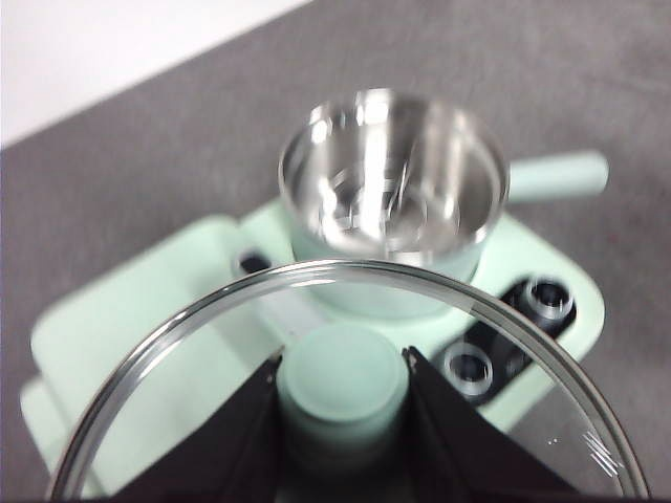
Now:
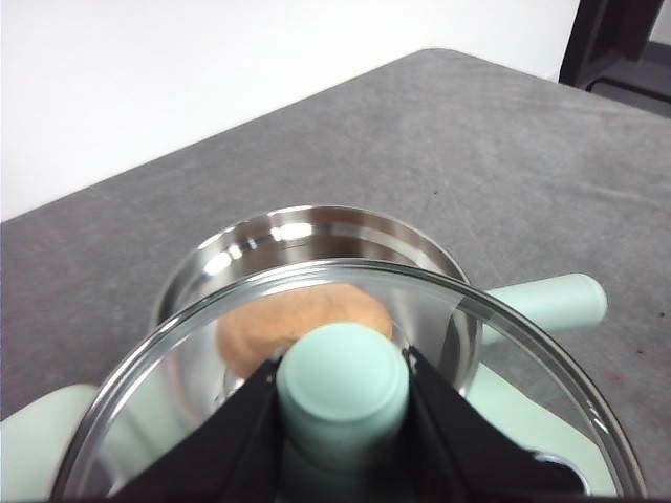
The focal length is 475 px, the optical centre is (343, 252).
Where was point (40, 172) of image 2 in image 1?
[132, 51]
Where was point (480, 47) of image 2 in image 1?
out of view
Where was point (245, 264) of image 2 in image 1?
[338, 139]
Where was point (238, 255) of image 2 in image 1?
[332, 131]
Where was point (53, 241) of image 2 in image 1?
[151, 114]
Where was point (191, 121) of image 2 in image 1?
[255, 2]
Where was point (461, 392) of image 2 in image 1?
[493, 223]
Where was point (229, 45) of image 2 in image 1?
out of view
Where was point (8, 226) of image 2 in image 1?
[110, 100]
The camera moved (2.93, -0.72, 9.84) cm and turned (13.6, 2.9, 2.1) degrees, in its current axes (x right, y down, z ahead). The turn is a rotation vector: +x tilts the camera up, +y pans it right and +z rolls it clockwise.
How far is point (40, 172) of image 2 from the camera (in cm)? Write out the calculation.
In image 1: (132, 51)
Lens distortion: small
With the camera's turn undone = (132, 51) rotated by (-13.6, -2.9, -2.1) degrees = (113, 179)
Parallax in x = 113 − 40 = 73 px
Pixels from centre = 113 − 343 = -230 px
Depth = (focal length × move right − pixels from centre × move ahead) ÷ parallax = (475 × 2.93 − (-230) × 9.84) ÷ 73 = (1391.75 − (-2263.2)) ÷ 73 = 3654.95 ÷ 73 = 50.1 cm
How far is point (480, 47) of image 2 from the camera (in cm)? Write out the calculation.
In image 1: out of view, so can't triangulate
Estimated depth ≈ 99.2 cm
